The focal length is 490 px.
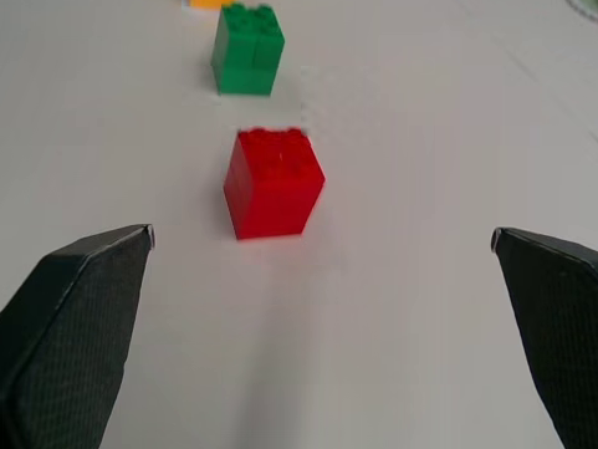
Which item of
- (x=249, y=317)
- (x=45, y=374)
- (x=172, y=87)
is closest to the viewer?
(x=45, y=374)

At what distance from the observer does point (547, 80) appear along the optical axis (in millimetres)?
383

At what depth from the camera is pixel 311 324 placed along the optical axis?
0.637 ft

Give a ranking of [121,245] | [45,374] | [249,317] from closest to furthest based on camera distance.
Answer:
1. [45,374]
2. [121,245]
3. [249,317]

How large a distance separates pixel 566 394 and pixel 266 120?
0.21 m

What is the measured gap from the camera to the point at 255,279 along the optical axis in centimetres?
20.0

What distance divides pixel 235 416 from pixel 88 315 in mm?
106

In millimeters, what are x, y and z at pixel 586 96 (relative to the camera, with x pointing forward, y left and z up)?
(384, -228, 102)

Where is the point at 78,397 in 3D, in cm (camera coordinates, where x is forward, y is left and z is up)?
(6.8, 3.0, -2.4)

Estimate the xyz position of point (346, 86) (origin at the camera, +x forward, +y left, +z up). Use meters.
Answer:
(0.302, -0.030, 0.086)

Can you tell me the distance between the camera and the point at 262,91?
272mm

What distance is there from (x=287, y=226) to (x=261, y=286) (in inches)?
1.17

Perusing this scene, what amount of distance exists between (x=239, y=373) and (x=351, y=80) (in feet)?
0.67

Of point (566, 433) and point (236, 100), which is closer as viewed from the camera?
point (566, 433)

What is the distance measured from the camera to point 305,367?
18.2 centimetres

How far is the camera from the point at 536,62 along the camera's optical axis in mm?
399

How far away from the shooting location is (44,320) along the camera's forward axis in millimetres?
61

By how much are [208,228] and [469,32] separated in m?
0.31

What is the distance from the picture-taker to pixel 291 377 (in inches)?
7.00

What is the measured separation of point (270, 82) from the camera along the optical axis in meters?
0.27

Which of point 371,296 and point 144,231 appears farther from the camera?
point 371,296

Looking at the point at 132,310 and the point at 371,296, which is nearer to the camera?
the point at 132,310

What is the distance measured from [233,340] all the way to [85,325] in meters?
0.12
